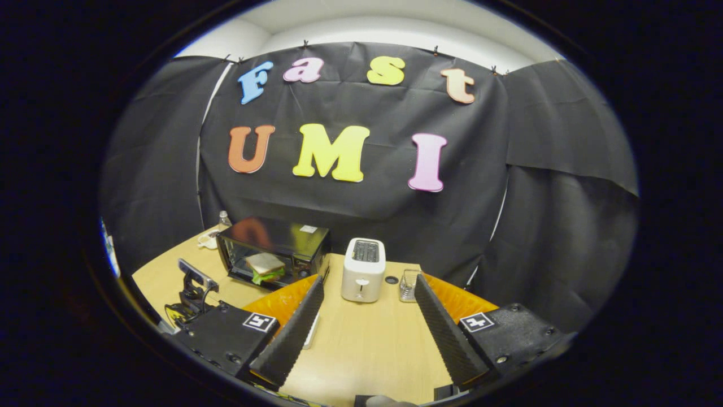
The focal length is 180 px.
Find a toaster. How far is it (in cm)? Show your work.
Location: (364, 271)
Edge pixels: (343, 268), (384, 272)
Span in the image = √((384 − 343)² + (272 − 268)²) = 41 px
Actual span ≈ 11.0 cm
Distance = focal length × actual span ÷ span in the image = 180 × 11.0 ÷ 41 = 48.3 cm
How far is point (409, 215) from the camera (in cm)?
77.7
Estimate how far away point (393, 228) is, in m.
0.79
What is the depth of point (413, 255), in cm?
81.1
